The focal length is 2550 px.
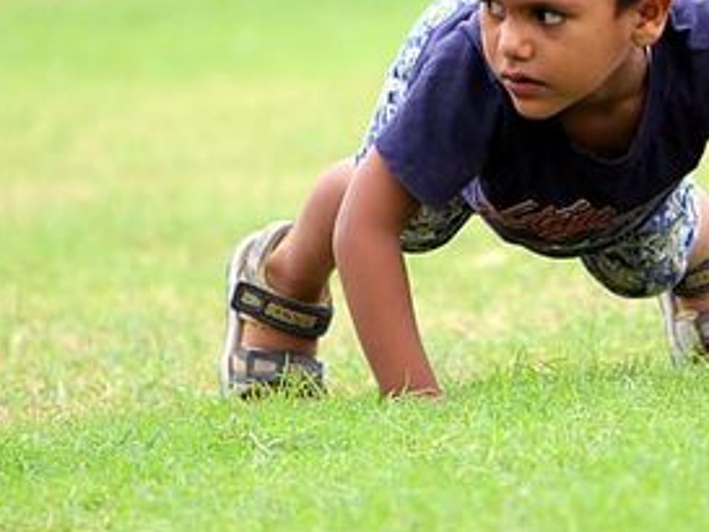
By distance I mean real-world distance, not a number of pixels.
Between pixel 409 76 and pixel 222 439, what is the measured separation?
36.5 inches

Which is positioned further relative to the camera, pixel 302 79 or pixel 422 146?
pixel 302 79

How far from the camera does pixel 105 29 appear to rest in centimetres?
1653

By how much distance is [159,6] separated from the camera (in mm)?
17488

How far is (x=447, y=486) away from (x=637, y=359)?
1819 mm

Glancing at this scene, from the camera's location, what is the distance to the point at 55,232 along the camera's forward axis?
921 cm

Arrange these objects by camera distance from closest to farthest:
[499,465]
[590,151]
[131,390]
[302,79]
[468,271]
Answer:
[499,465] → [590,151] → [131,390] → [468,271] → [302,79]

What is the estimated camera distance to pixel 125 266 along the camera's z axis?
8.42 metres

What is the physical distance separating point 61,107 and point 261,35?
2871 millimetres

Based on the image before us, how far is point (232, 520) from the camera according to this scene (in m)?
4.19

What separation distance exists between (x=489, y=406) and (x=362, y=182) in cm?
51

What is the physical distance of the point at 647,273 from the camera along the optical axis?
221 inches

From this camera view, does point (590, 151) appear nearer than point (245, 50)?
Yes

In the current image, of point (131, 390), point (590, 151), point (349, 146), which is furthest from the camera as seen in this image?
point (349, 146)

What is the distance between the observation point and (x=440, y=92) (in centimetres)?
497

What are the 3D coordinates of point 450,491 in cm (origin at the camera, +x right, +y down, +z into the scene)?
(16, 37, 418)

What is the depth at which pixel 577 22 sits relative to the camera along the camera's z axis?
15.6ft

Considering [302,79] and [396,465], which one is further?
[302,79]

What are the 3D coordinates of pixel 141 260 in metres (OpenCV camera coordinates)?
(-0.70, -0.02, 8.52)

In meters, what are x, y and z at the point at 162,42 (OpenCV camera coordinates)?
(-1.18, -1.37, 15.68)

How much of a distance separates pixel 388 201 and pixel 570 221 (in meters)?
0.47

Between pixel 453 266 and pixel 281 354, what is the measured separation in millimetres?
2539

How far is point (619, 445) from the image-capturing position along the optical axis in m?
4.41
